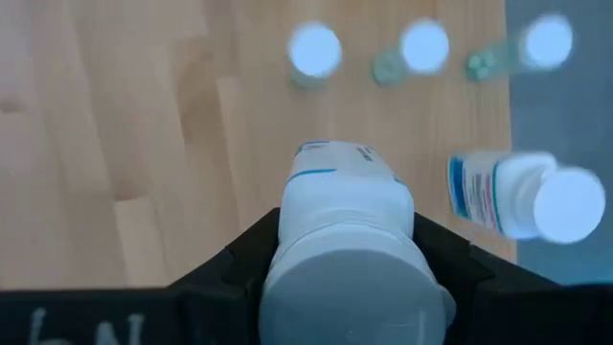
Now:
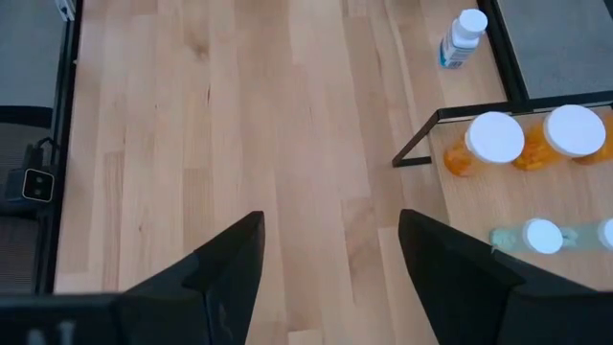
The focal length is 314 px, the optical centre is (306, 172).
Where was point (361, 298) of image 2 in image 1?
[197, 163]
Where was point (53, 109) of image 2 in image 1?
out of view
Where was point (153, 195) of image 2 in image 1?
out of view
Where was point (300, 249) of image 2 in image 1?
[119, 108]
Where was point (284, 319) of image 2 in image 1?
[108, 189]
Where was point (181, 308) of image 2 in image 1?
on the gripper
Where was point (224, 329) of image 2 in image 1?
on the gripper
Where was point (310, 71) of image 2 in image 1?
out of view
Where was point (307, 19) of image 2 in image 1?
out of view
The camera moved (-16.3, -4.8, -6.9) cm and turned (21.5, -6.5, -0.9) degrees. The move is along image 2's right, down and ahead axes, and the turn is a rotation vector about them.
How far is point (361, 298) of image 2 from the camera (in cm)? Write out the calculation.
Same point in image 1: (197, 163)
Lens distortion: small
Without the rotation = (197, 163) rotated by (-21.5, 6.5, 0.9) degrees = (230, 282)
Parallax in x = 230 - 361 = -131 px
Pixels from centre = 230 - 306 = -76 px
Depth = (focal length * move right - pixels from centre * move ahead) / parallax = (314 * (-16.3) - (-76) * (-6.9)) / (-131) = (-5118.2 - 524.4) / (-131) = -5642.6 / (-131) = 43.1 cm
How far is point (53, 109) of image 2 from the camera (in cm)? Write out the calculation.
Same point in image 1: out of view, so can't triangulate
Depth by eye ≈ 51.9 cm
